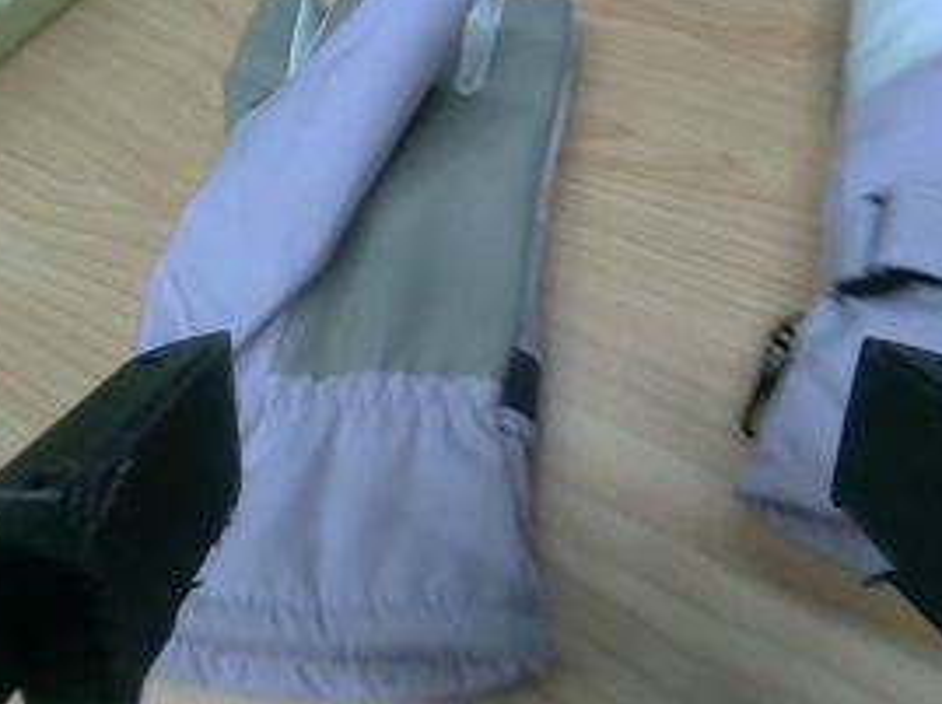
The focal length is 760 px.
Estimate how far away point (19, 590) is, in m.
0.065
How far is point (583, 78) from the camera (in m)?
0.255
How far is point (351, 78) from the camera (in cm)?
19.1
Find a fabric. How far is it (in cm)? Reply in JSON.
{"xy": [351, 250], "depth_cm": 19.2}
